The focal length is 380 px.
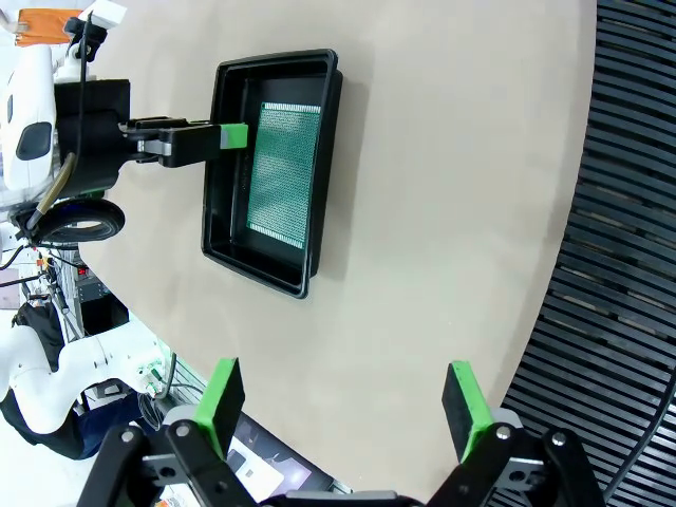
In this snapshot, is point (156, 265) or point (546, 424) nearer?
point (546, 424)

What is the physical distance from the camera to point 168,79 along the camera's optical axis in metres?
0.42

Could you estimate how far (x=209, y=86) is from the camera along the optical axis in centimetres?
36.6

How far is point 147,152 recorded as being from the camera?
0.25 meters

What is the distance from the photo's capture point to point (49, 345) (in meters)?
1.49

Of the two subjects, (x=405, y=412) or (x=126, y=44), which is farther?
(x=126, y=44)

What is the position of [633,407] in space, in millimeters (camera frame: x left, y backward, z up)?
(-175, -162, -85)

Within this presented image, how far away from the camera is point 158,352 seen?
2.706 feet

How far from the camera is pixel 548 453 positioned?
88mm

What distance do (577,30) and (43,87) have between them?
32.8cm

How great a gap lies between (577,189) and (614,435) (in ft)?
0.50

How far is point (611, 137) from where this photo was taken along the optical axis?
152mm

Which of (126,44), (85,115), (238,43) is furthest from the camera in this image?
(126,44)

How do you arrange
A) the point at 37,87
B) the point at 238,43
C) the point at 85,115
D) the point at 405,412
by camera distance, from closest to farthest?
the point at 37,87 → the point at 85,115 → the point at 405,412 → the point at 238,43

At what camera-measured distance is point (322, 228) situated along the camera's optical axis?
29.9 centimetres

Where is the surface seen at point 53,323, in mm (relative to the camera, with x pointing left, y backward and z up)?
(1434, -1510, -302)

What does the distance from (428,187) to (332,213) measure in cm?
8.4

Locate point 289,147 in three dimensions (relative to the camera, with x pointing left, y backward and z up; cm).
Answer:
(4.0, -31.0, 9.9)

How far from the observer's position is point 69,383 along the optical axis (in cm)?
65.9

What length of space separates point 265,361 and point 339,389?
97 millimetres

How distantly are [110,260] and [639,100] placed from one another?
30.43 inches

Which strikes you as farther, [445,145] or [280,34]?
[280,34]

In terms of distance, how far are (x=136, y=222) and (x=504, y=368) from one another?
0.53m
